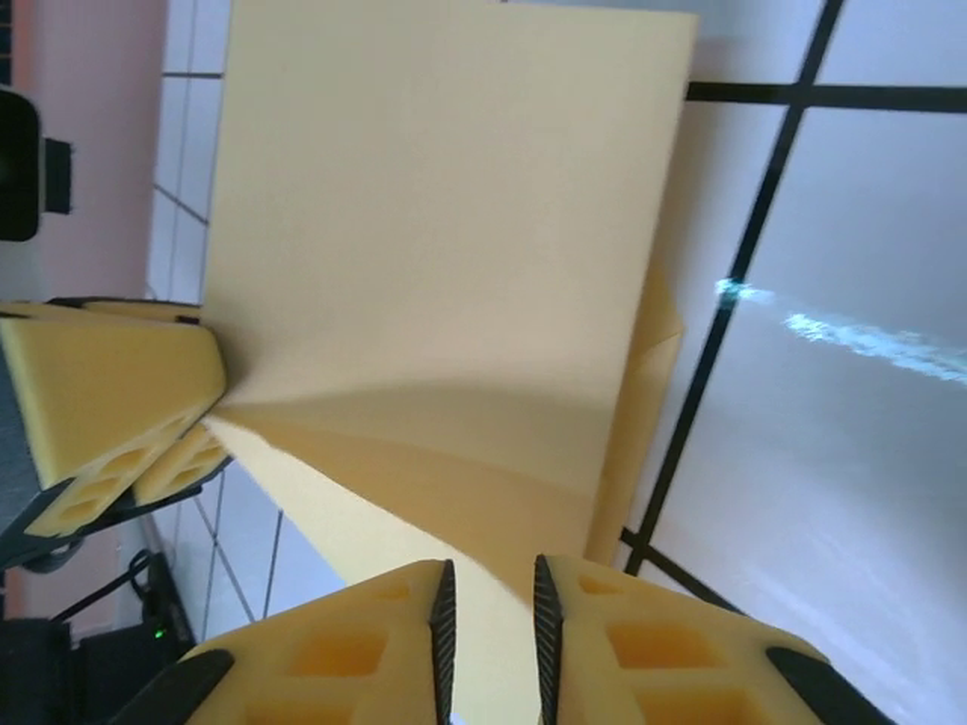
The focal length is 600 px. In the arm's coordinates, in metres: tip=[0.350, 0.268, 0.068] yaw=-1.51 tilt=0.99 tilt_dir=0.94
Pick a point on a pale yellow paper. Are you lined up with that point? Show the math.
Pale yellow paper: at (441, 172)
Where the gripper would land if lowered vertically: (694, 540)
Offset right in the image ≈ -0.022 m
Offset up in the image ≈ 0.078 m
Image right, in the arm's axes = (cos(yaw), sin(yaw)) = (cos(-1.51), sin(-1.51)) = (0.061, -0.998)
Image up, in the arm's axes = (-sin(yaw), cos(yaw)) = (0.998, 0.061)
Move = offset right × image right + offset up × image up = -0.022 × (0.061, -0.998) + 0.078 × (0.998, 0.061) = (0.077, 0.027) m
Goal = tip + move = (0.350, 0.268) + (0.077, 0.027) = (0.427, 0.295) m
Distance to move = √(0.077² + 0.027²) = 0.082 m
Lined up (within 0.02 m)? 0.082 ≥ 0.02, so no
